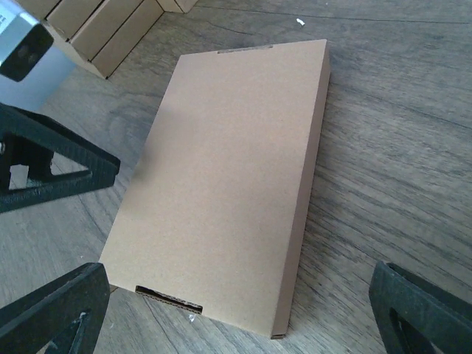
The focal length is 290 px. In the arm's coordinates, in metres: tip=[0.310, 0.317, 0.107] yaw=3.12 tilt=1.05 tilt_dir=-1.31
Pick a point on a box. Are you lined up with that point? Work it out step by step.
Box: at (205, 237)
Where the gripper would land if it went straight down: (309, 311)
Error right in the picture ≈ -0.050 m
Error up in the picture ≈ 0.040 m
Picture right, in the arm's axes = (cos(yaw), sin(yaw)) = (cos(3.12), sin(3.12)) = (-1.000, 0.022)
Picture up, in the arm's axes = (-sin(yaw), cos(yaw)) = (-0.022, -1.000)
Move = error right × picture right + error up × picture up = -0.050 × (-1.000, 0.022) + 0.040 × (-0.022, -1.000) = (0.049, -0.041) m
Target = tip + move = (0.310, 0.317) + (0.049, -0.041) = (0.359, 0.276) m
Length of the move = √(0.049² + (-0.041)²) = 0.064 m
Lined up (within 0.02 m)? 0.064 ≥ 0.02, so no
